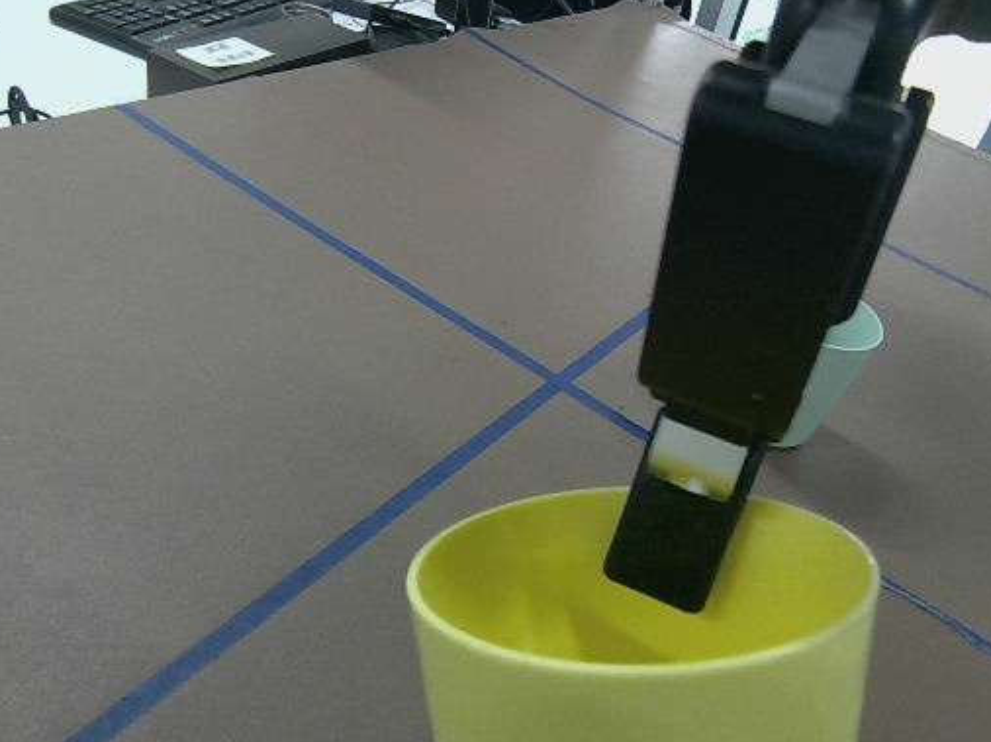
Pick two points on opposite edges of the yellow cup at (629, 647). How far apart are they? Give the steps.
True size ≈ 7.2 cm
Endpoints: (420, 647), (868, 647)
Apparent size = 868 - 420 = 448 px
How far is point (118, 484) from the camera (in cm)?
39.4
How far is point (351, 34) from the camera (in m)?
0.992
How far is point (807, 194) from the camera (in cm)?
11.7
